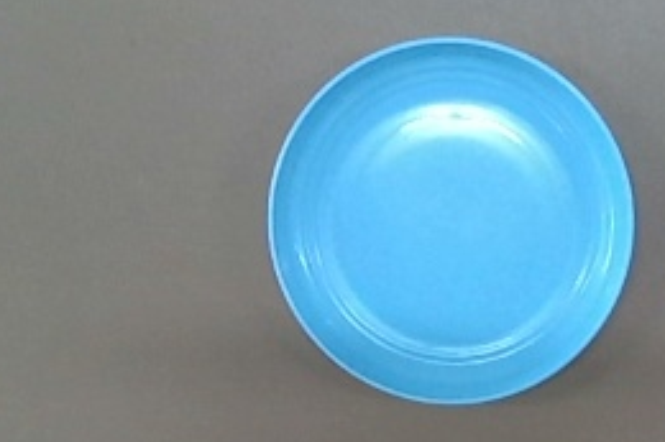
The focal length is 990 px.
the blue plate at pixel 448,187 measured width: 196 millimeters
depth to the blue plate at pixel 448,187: 547 millimeters
